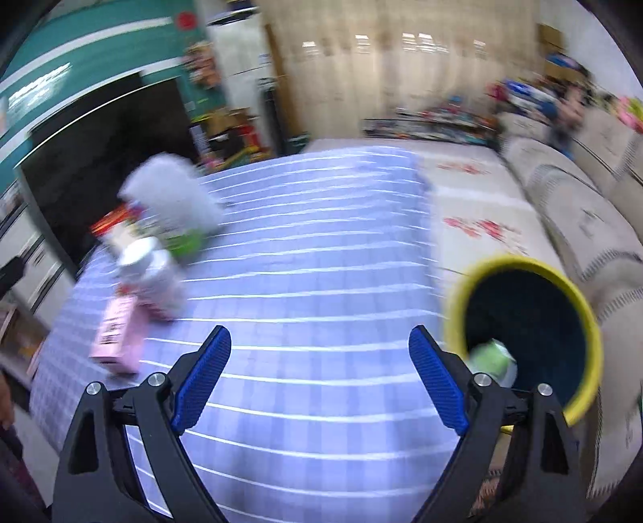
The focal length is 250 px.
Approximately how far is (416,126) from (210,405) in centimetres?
257.0

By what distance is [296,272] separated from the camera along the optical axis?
245 millimetres

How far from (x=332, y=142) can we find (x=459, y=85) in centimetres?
155.7

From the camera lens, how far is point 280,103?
83.21 inches

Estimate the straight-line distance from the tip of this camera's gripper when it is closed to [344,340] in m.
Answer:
0.063

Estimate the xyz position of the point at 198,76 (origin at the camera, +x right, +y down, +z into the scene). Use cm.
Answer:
(-113.4, -175.2, 161.4)

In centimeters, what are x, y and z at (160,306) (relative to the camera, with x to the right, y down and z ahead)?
(-15.7, 4.3, 20.6)

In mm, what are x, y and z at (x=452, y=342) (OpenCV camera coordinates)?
(128, 76, 206)

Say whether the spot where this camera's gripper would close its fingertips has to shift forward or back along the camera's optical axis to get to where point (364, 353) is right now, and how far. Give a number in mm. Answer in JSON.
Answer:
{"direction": "forward", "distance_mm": 45}

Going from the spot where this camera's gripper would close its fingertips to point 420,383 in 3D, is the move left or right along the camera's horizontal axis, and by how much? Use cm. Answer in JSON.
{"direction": "right", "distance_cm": 7.0}

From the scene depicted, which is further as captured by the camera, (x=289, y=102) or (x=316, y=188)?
(x=289, y=102)

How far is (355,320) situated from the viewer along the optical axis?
19.6 centimetres

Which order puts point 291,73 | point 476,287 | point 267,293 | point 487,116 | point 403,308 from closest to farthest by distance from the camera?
point 403,308
point 267,293
point 476,287
point 487,116
point 291,73

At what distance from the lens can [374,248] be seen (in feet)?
0.818

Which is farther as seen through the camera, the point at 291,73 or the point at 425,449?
the point at 291,73

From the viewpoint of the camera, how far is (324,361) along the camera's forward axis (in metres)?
0.175

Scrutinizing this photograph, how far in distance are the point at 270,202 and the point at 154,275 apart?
0.705 feet

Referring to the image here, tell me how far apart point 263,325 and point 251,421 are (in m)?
0.085

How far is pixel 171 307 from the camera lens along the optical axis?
21.6 centimetres

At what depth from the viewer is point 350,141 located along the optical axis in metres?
2.233

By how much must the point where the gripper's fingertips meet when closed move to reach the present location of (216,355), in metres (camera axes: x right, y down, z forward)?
(-0.045, 0.003, -0.036)

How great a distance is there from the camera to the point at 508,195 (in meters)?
1.159

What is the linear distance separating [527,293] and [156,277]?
45.2 centimetres

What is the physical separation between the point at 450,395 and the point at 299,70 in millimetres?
3035

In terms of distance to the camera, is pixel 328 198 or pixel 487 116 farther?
pixel 487 116

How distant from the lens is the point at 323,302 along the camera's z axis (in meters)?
0.214

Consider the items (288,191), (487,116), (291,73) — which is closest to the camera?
(288,191)
